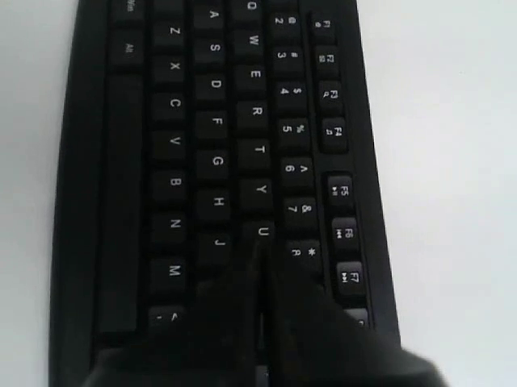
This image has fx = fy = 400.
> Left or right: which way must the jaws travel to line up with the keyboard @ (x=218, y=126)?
left
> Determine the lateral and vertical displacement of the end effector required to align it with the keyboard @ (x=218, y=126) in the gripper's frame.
left: 0.019 m and up: 0.032 m
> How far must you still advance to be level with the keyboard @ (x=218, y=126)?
0.078 m
